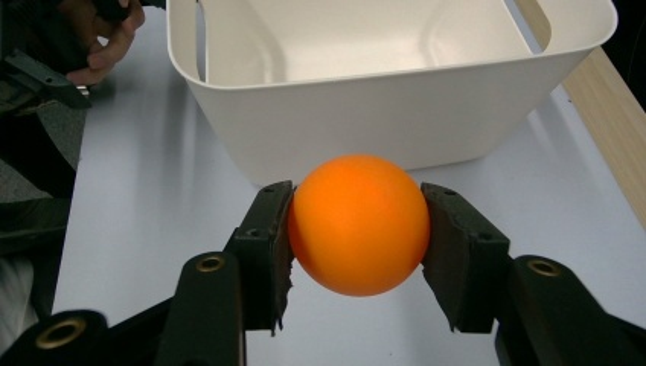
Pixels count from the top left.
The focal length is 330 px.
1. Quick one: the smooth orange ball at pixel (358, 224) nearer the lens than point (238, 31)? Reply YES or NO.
YES.
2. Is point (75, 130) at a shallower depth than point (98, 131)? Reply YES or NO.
NO.
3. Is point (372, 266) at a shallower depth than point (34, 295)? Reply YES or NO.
YES.
